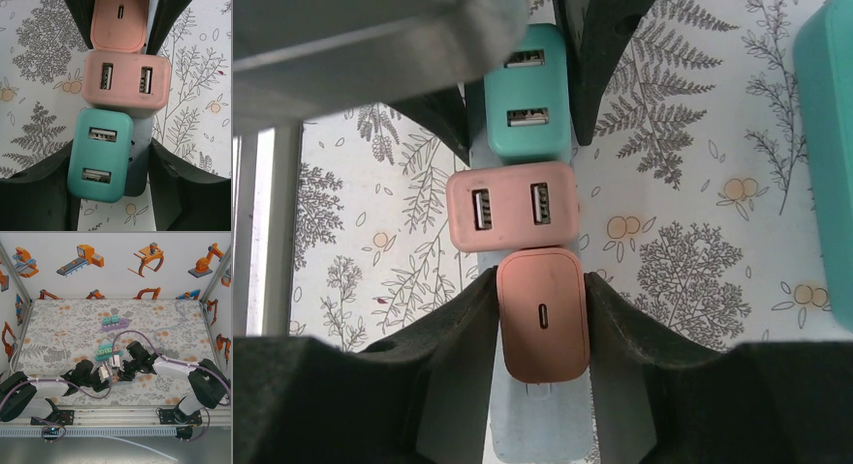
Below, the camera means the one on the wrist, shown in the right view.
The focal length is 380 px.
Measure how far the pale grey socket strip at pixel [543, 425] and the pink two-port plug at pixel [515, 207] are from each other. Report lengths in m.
Close to 0.104 m.
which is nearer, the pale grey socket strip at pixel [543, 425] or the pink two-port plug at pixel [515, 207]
The pink two-port plug is the nearer one.
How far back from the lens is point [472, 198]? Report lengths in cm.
About 11.5 cm from the camera.
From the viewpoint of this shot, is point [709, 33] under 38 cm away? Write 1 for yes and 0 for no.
1
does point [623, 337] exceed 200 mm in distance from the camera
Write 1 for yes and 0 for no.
0
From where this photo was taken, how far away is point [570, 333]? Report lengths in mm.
It's 117 mm away.
